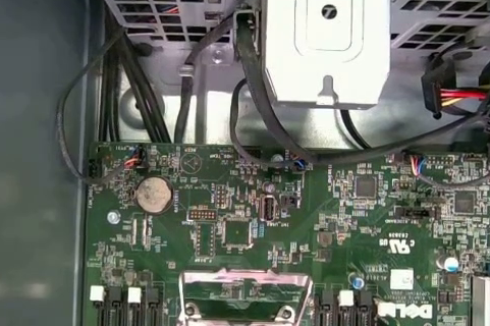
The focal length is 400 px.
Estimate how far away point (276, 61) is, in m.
0.155
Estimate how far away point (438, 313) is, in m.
0.232
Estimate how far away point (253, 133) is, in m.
0.249
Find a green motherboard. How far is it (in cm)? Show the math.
Position in the image: (352, 262)
Endpoints: (85, 272), (472, 283)
Size in pixels = sqrt((472 - 85)^2 + (283 - 272)^2) = 387 px
True size: about 22.6 cm
Distance from the camera = focal length * true size / size in pixels = 400 * 22.6 / 387 = 23.4 cm
